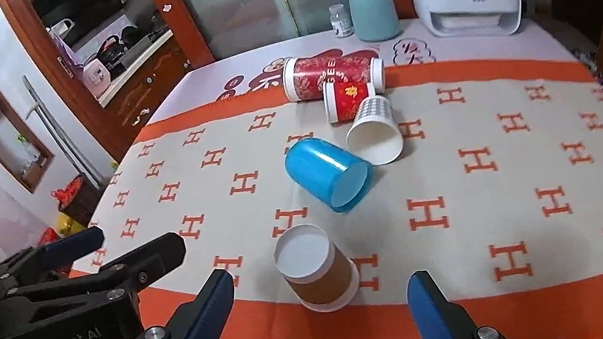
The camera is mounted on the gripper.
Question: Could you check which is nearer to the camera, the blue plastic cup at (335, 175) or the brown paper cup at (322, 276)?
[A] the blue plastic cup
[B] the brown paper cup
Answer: [B] the brown paper cup

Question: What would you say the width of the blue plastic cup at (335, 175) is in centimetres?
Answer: 7 cm

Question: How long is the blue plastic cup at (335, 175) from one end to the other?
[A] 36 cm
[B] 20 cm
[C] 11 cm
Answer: [C] 11 cm

